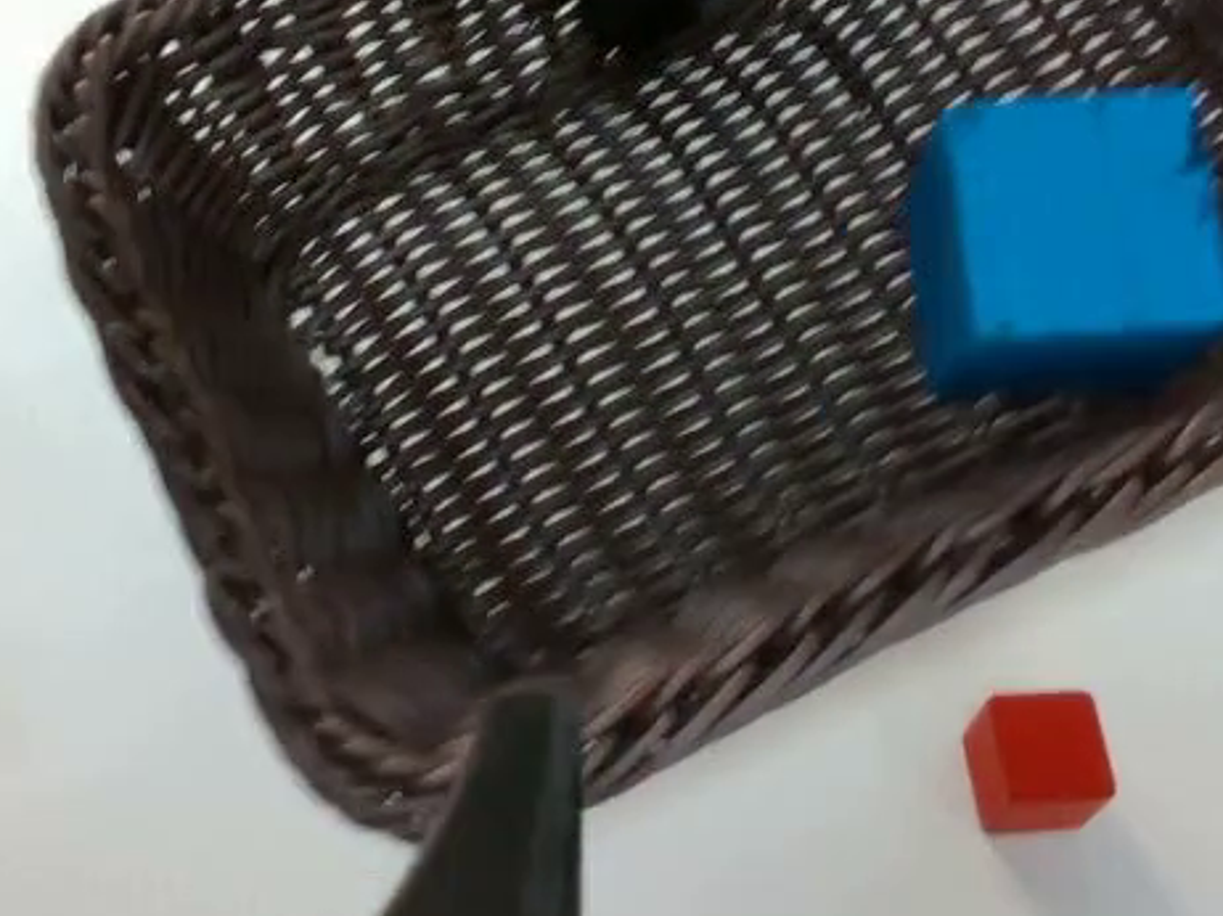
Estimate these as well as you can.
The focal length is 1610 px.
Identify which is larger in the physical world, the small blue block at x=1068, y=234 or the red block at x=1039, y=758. The small blue block.
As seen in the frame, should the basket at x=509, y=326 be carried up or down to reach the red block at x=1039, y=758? Down.
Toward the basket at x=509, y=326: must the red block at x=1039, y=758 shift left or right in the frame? Left.
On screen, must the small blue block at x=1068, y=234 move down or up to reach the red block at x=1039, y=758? Down.
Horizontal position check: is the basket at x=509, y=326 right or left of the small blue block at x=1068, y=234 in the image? Left.
